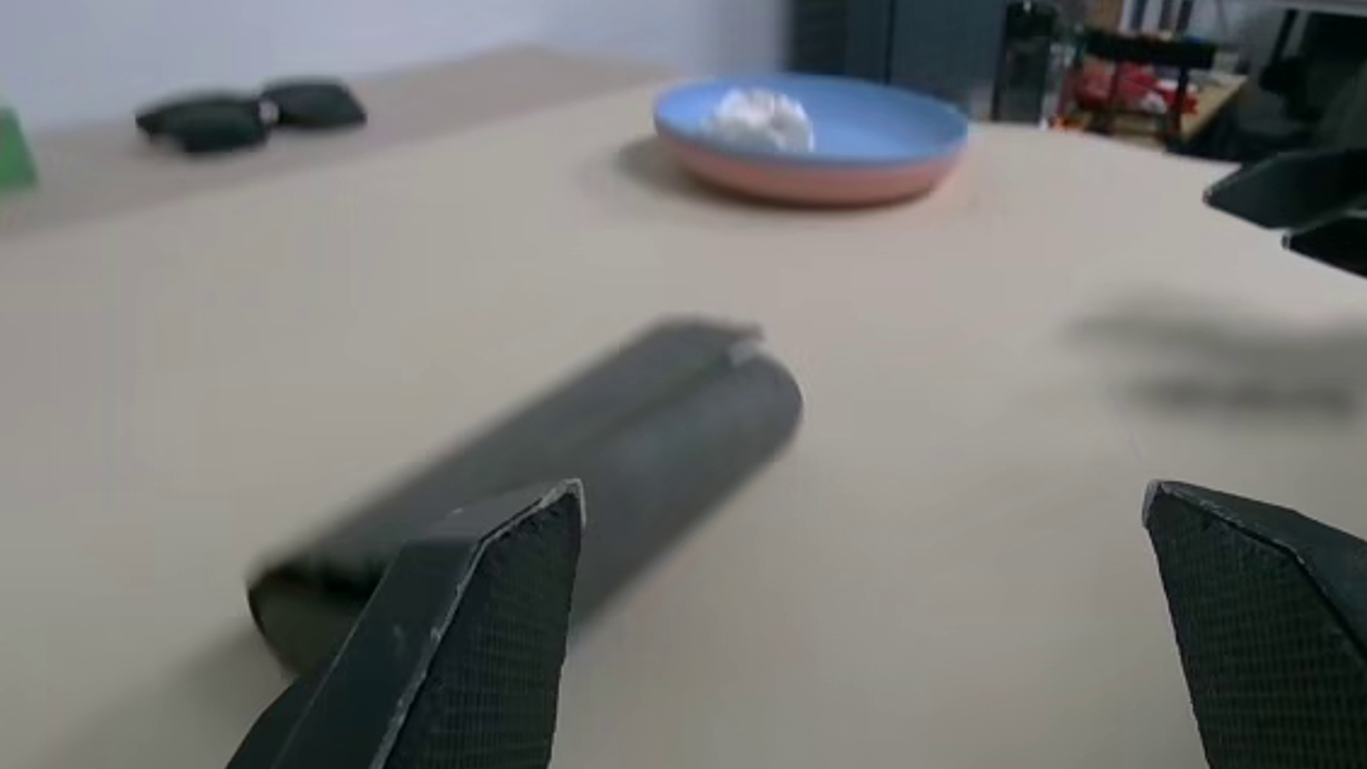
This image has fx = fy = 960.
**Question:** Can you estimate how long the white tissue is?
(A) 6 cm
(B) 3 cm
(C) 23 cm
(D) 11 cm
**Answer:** (A)

